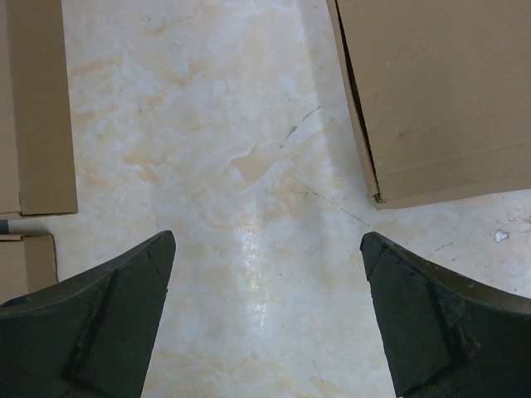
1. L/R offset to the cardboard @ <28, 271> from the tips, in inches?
10.1 in to the left
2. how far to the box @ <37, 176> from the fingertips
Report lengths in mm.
About 288 mm
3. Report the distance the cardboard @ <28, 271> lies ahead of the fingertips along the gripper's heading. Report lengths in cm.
About 7.6 cm
